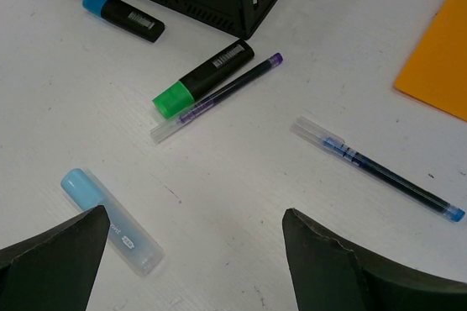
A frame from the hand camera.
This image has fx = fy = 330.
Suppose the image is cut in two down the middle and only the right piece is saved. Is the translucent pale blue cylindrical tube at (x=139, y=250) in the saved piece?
no
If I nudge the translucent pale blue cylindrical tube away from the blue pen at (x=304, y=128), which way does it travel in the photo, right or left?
left
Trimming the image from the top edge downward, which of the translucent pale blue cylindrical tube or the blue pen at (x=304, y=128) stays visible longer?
the translucent pale blue cylindrical tube
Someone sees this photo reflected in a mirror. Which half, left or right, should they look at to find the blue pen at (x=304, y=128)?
left
